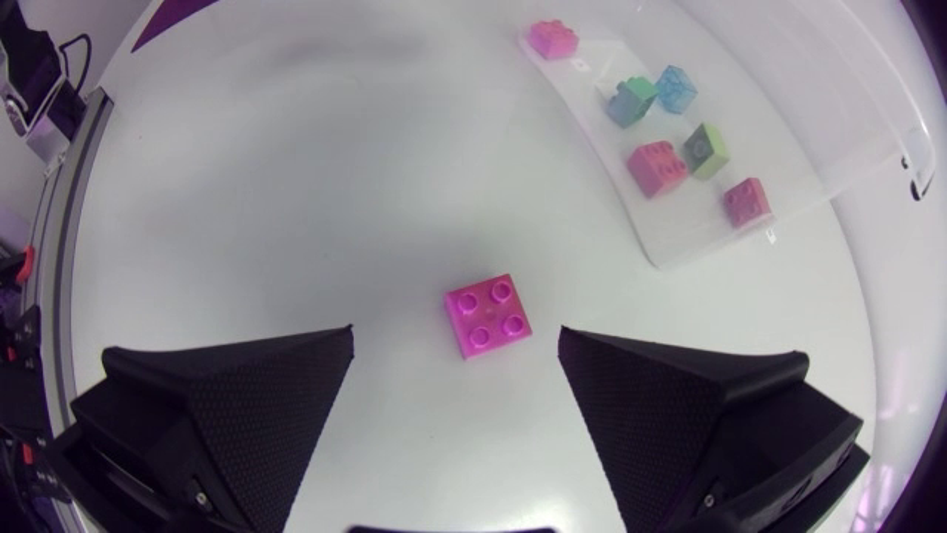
true width of the pink brick	1.3 inches
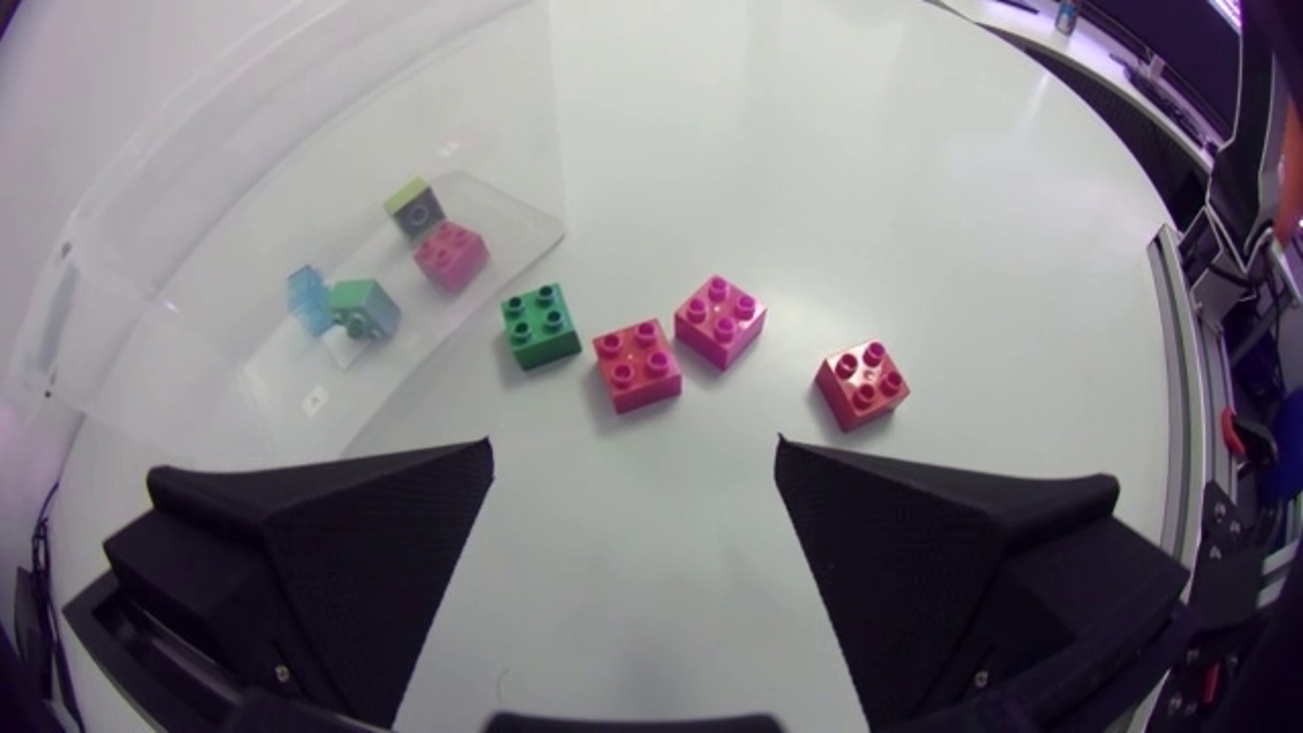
true width of the green brick	1.2 inches
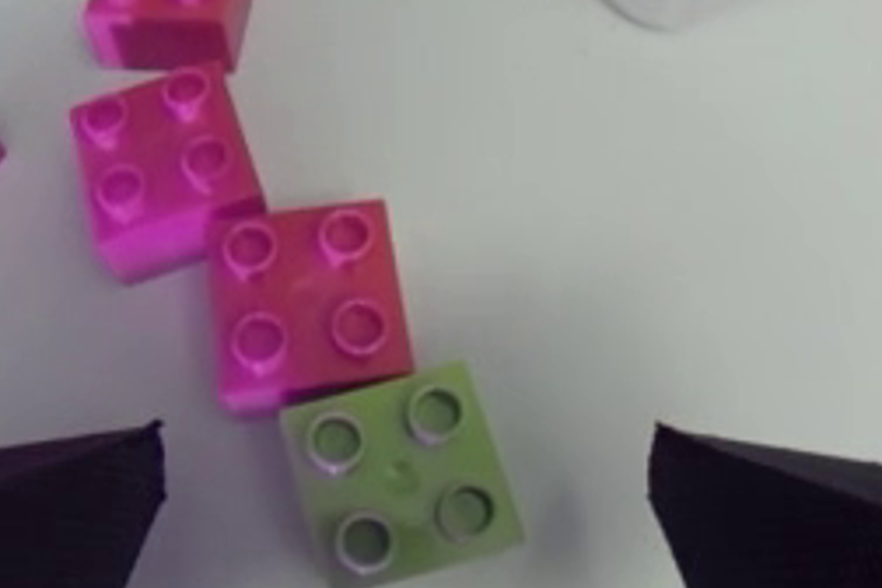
true width of the lime brick	1.2 inches
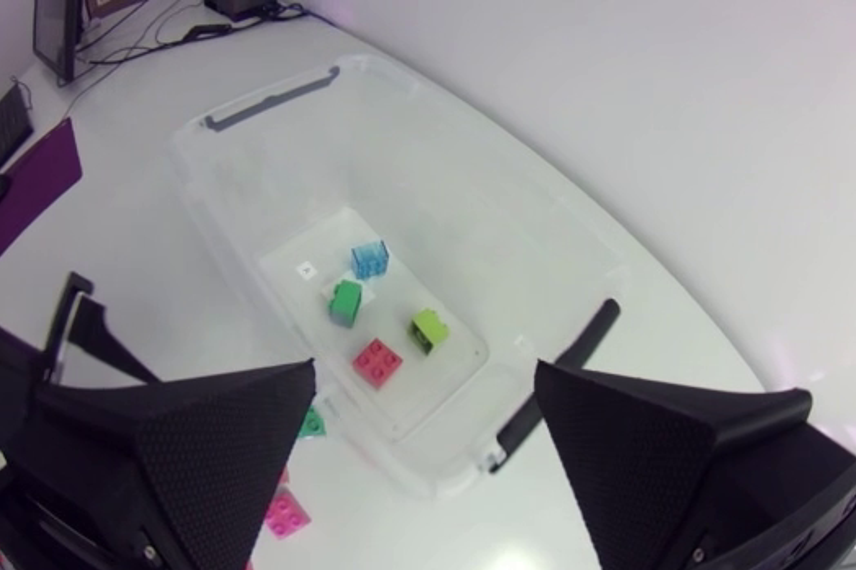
true width of the red brick	1.3 inches
